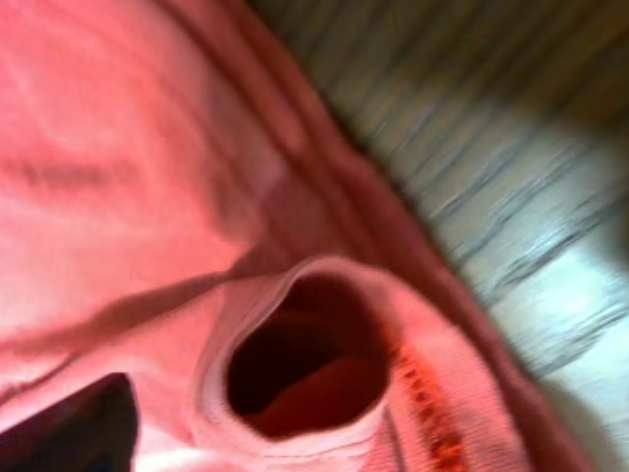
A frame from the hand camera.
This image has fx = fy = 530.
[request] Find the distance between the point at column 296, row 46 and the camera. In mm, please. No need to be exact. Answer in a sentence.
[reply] The point at column 296, row 46 sits about 94 millimetres away.
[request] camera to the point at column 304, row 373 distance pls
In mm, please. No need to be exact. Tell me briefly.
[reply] Maybe 119 millimetres.
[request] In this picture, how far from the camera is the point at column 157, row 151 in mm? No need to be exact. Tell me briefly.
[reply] 117 millimetres from the camera.
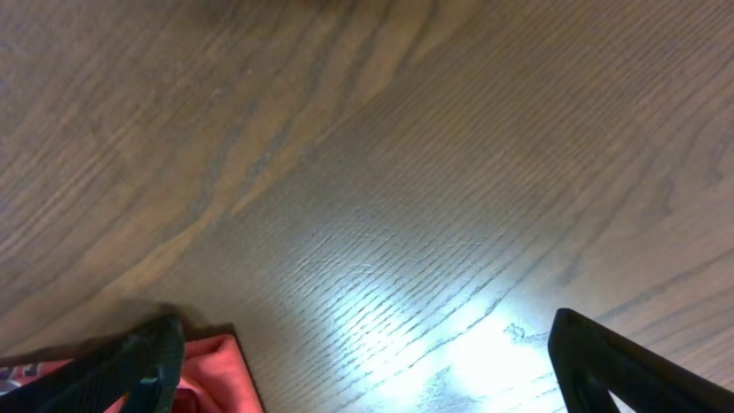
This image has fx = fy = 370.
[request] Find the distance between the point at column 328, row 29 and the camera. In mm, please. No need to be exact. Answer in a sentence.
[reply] The point at column 328, row 29 sits about 226 millimetres away.
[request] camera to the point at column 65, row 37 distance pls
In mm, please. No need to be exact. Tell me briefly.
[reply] Maybe 232 millimetres.
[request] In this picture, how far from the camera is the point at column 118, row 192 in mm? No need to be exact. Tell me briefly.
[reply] 251 millimetres from the camera.
